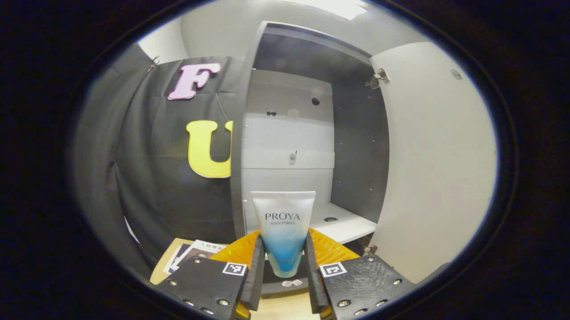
Input: Would you say pixel column 200, row 134 sits under 0.53 metres away from the camera? Format: JSON
Output: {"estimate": true}
Input: Which one is more in the foreground, pixel column 177, row 116 or pixel column 233, row 69? Format: JSON
Output: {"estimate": "pixel column 177, row 116"}
Input: Give the depth of pixel column 217, row 96 relative to the camera. In m, please. Format: JSON
Output: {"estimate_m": 0.260}
Input: Calculate the distance from pixel column 178, row 104 to pixel column 227, row 77. In m, please. Format: JSON
Output: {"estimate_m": 0.136}
Input: Can you see whether pixel column 227, row 77 or pixel column 178, row 104 is farther from the camera? Format: JSON
Output: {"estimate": "pixel column 227, row 77"}
Input: depth of pixel column 194, row 106
In m, please. Format: JSON
Output: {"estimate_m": 0.247}
Input: What is the true 3D distance from pixel column 194, row 106 to pixel column 200, row 134 (m)? Format: JSON
Output: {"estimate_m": 0.083}
Input: Could you work out the distance between pixel column 177, row 116 and pixel column 233, row 69 (m)? Format: JSON
Output: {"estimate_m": 0.183}
